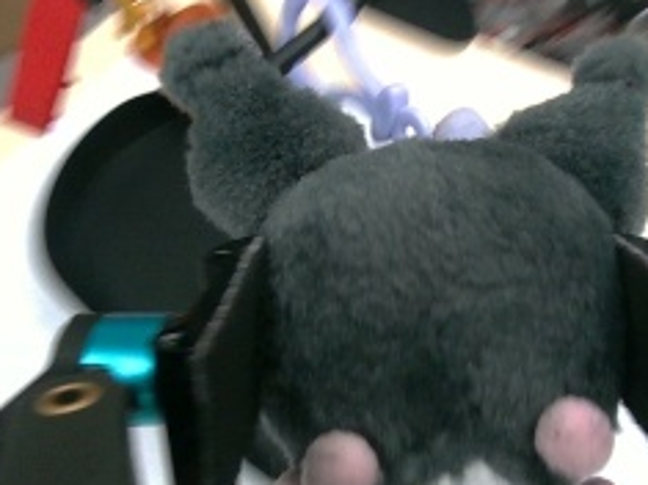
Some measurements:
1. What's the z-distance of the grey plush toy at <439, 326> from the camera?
about 0.082 meters
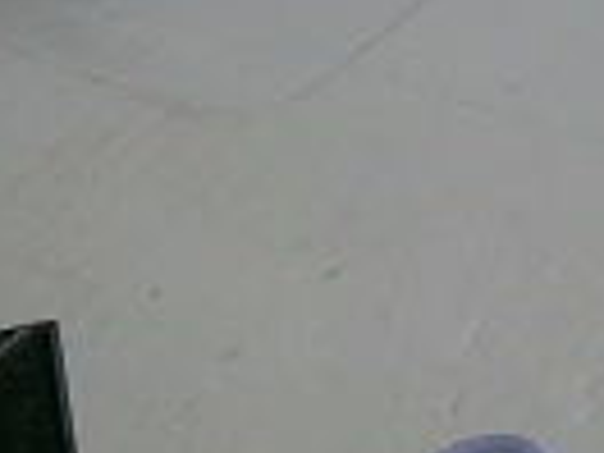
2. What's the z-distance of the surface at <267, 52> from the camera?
about 0.332 meters
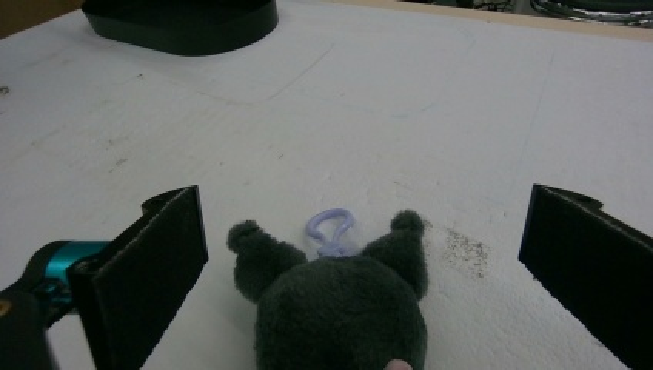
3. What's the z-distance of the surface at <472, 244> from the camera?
about 0.179 meters
